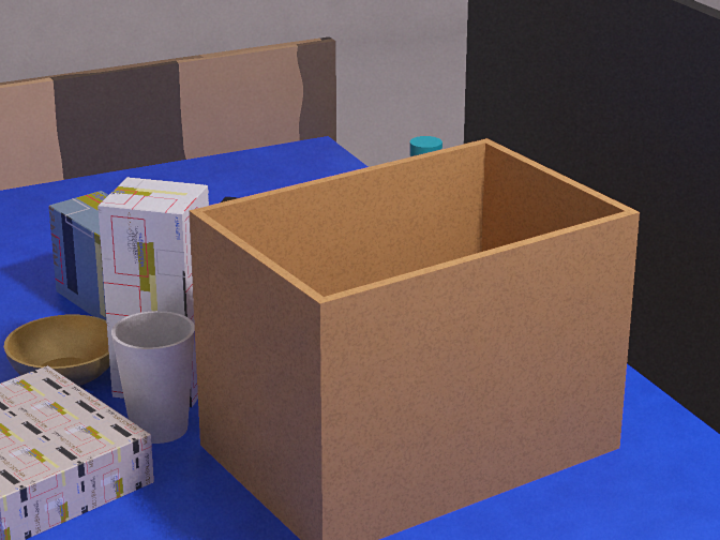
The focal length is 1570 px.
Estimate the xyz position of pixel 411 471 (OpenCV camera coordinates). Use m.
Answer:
(0.040, 0.157, 1.221)

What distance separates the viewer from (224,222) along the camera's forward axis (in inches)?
50.17

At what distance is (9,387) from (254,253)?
29.8cm

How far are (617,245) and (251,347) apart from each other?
0.994 ft

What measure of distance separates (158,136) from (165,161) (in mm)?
35

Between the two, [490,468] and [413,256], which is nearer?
[490,468]

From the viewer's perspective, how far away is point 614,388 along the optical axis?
4.327 ft

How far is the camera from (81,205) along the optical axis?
158.4cm

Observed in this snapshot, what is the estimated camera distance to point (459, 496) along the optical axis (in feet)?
4.138

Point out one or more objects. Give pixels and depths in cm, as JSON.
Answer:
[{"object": "bowl", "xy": [61, 346], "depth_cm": 149.3}, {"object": "box", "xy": [28, 453], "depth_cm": 125.2}, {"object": "cup", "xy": [155, 371], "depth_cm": 131.8}]

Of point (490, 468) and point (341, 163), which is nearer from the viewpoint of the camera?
point (490, 468)

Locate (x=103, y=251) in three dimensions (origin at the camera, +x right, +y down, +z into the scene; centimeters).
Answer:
(-22.3, -1.6, 136.5)

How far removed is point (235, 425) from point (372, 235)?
211 millimetres

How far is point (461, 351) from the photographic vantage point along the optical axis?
3.949 ft

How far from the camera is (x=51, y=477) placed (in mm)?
1224

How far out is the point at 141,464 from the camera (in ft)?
4.215

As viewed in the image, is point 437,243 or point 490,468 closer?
point 490,468

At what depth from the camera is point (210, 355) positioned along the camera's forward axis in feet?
4.236
